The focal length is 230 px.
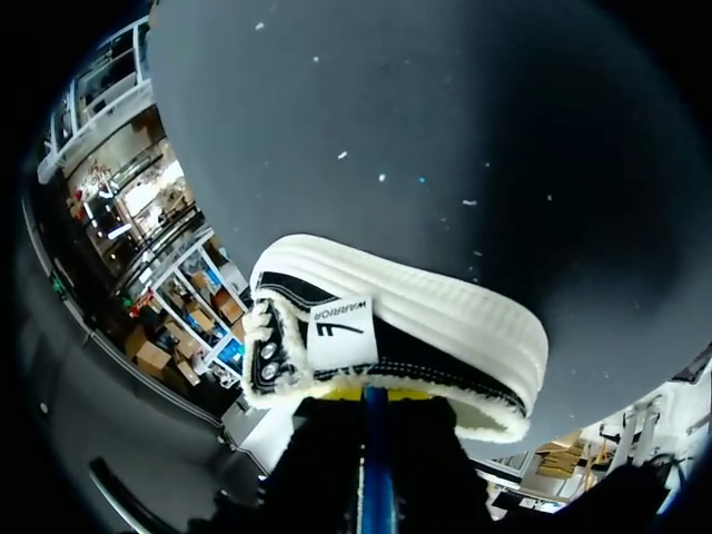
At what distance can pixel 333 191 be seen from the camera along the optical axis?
12.0 cm

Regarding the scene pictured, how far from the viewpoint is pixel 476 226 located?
83 millimetres

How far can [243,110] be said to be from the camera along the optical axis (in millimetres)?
108

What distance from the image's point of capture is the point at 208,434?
272.8 centimetres

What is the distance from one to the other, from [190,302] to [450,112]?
9.951 feet

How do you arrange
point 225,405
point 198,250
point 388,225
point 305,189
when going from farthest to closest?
point 225,405
point 198,250
point 305,189
point 388,225

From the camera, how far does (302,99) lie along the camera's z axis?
0.272 feet

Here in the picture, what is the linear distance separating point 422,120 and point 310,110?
0.057m

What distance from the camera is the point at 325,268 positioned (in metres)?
0.138

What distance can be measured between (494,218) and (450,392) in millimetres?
67

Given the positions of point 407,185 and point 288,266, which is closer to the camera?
point 407,185

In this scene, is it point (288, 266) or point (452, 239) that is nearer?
point (452, 239)

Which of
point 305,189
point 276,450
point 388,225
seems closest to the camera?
point 388,225

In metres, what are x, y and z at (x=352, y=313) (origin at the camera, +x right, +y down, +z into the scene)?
(-0.009, 0.014, 0.111)

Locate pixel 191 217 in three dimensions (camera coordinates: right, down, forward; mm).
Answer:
(-1931, -724, 1896)

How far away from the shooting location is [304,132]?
0.099 m

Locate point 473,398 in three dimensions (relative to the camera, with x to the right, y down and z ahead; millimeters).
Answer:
(38, 43, 74)

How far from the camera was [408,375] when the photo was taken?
0.276ft

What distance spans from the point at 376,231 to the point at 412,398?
8.3 cm

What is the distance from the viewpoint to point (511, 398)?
69mm

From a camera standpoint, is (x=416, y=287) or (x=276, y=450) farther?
(x=276, y=450)

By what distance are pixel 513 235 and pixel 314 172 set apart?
10.5 cm

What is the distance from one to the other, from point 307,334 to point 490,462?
138.0 cm
